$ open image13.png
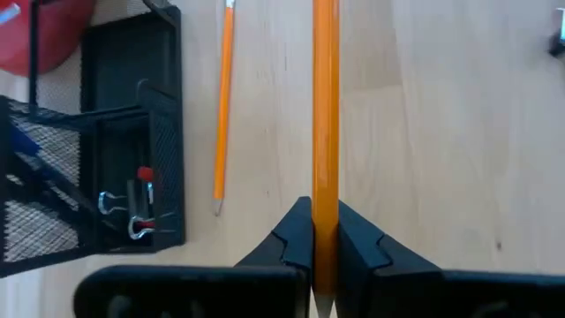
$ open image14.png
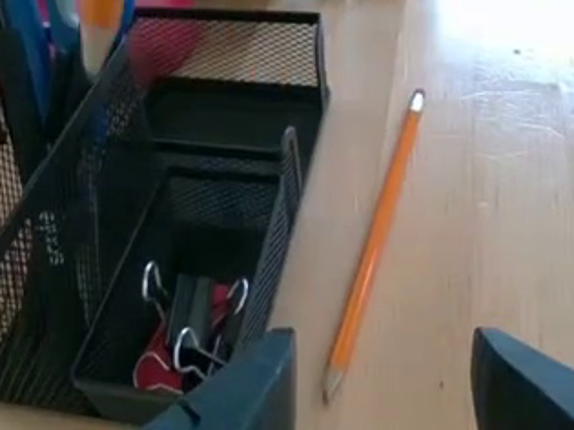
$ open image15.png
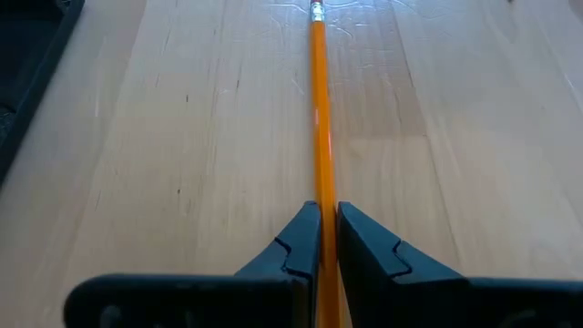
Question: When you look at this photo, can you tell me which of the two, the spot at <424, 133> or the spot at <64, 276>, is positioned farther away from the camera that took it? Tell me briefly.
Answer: That's the spot at <424, 133>.

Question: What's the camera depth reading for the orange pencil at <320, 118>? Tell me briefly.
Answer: It's about 110 millimetres away.

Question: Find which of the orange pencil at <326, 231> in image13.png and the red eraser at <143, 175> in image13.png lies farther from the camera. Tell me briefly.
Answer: The red eraser is the more distant one.

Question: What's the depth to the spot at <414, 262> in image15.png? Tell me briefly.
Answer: 64 millimetres, roughly.

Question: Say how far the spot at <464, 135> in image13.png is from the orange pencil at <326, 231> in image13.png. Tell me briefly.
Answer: 162 millimetres or so.

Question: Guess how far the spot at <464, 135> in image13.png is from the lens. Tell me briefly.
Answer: It's roughly 192 millimetres from the lens.

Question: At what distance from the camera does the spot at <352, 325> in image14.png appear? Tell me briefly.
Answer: It's about 234 millimetres away.

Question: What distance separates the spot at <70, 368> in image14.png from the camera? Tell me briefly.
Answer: Roughly 198 millimetres from the viewpoint.

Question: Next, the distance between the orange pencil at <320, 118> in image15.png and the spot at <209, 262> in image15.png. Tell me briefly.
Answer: Roughly 62 millimetres.

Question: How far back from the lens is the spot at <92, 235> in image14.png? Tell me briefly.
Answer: It's about 208 millimetres away.

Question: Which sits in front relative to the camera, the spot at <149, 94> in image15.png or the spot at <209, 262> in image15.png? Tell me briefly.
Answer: Should be the spot at <209, 262> in image15.png.

